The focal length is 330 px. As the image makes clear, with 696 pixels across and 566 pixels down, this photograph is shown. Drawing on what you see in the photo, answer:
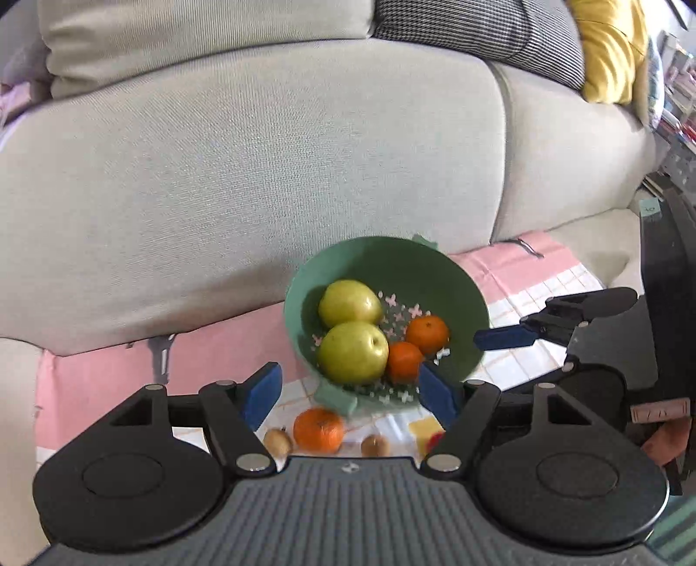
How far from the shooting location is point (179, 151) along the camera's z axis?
0.27 metres

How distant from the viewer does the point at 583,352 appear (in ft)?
0.43

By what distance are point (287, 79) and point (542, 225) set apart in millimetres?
537

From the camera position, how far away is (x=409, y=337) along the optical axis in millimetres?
335

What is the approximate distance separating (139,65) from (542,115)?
59.5cm

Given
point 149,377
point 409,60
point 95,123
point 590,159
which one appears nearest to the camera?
point 95,123

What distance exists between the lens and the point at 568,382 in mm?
123

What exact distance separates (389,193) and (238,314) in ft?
0.79

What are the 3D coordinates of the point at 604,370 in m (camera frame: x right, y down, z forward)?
(0.120, 0.037, 0.114)

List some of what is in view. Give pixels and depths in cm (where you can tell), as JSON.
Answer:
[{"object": "cloth", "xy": [540, 296]}, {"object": "green bowl", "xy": [444, 279], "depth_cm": 35.1}]

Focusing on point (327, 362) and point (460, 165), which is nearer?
point (327, 362)

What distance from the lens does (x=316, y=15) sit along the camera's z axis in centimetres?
27.0

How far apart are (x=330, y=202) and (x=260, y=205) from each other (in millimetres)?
80

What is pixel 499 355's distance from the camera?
35.6cm

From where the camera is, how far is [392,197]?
1.279ft

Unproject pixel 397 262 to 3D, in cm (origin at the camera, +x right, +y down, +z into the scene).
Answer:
(5.6, -3.2, 37.3)

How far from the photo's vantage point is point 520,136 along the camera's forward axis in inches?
16.83

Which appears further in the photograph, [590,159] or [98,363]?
[590,159]
